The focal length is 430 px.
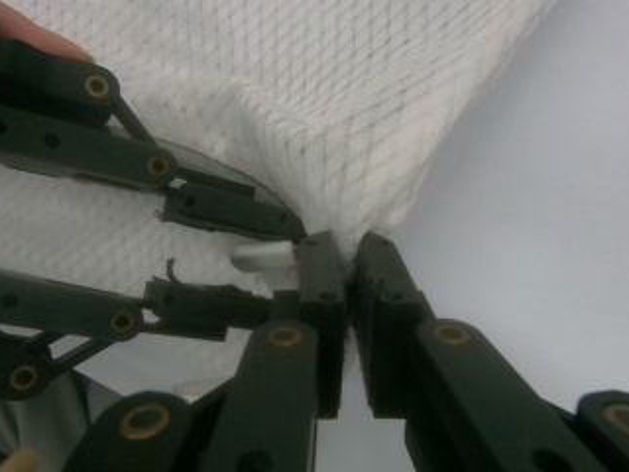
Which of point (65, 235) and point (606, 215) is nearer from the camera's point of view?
point (606, 215)

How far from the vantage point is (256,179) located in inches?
6.01

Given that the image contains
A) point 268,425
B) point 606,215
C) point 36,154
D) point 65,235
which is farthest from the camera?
point 65,235

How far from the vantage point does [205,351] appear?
0.609ft

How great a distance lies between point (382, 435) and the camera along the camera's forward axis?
0.599ft

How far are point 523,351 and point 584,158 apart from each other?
0.08 m

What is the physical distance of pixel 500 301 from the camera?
174 mm

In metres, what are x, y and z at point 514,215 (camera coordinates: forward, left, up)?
(0.170, -0.078, 0.008)

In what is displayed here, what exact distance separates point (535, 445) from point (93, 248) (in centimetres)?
18.8

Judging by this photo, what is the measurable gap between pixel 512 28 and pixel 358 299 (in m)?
0.09

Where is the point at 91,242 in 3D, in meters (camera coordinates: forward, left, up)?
(0.188, 0.100, -0.003)

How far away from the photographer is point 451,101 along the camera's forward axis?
116mm

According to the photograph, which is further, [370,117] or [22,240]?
[22,240]

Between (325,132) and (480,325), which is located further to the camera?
(480,325)

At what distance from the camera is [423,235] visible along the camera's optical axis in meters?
0.17

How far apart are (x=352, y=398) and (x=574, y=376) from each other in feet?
0.29

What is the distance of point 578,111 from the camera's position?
0.16 meters

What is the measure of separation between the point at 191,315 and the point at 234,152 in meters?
0.06

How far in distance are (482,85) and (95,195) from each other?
161 millimetres

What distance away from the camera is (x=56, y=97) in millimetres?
111

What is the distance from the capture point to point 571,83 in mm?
161

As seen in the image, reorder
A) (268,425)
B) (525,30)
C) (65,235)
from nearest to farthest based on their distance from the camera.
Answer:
(268,425)
(525,30)
(65,235)

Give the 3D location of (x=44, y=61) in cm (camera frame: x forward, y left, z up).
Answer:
(10.8, 7.0, 4.5)
